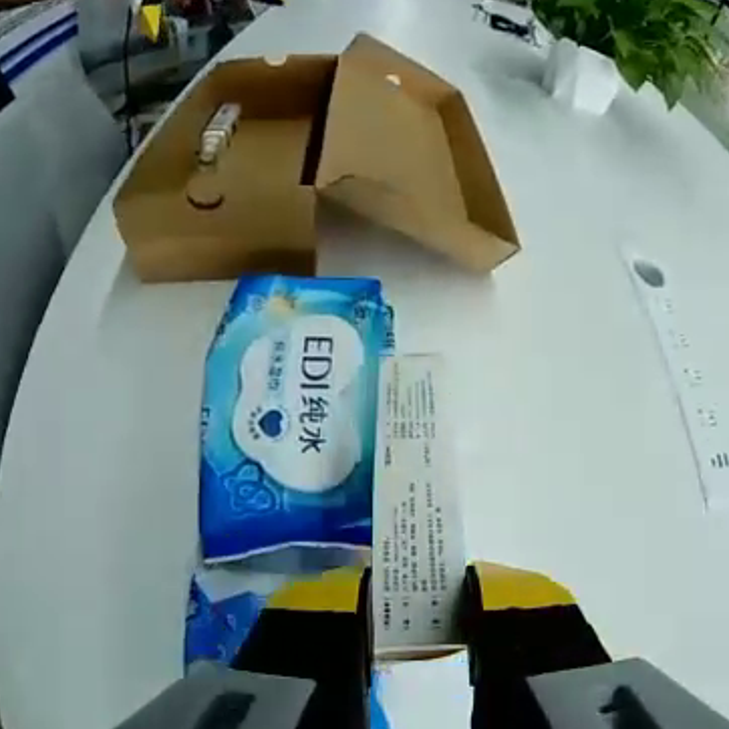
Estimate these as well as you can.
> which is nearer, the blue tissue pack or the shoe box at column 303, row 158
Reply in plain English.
In this photo, of the blue tissue pack and the shoe box at column 303, row 158, the one closer to the camera is the blue tissue pack.
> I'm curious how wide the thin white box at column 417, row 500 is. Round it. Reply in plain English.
A grasp on the thin white box at column 417, row 500 requires a jaw opening of about 1 in.
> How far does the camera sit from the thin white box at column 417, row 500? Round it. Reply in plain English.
The camera's distance to the thin white box at column 417, row 500 comes out to 5 in.
